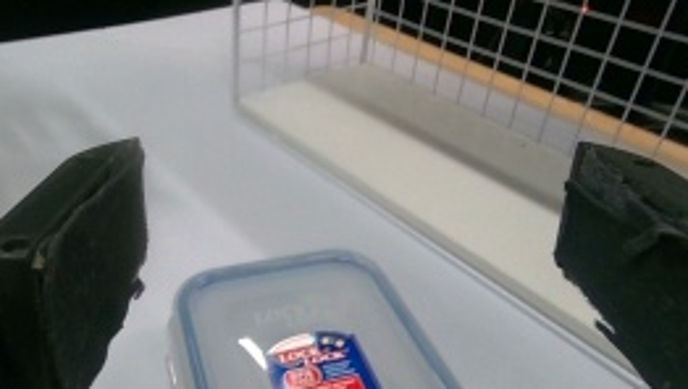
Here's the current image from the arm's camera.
> Between the surface at 434,379 and the surface at 450,264, which is at greater depth?
surface at 450,264
> What's the distance from my viewpoint to the surface at 253,40? Give it in cm. Roughly is fine.
61
> Looking at this photo, what's the depth of the surface at 313,111? Give it in cm. Roughly is fine.
45
> i need the depth for the surface at 174,72
Give it in cm. Roughly is fine.
52
> What distance is the surface at 45,374 from the camera at? Give it in cm. Roughly is fine.
7
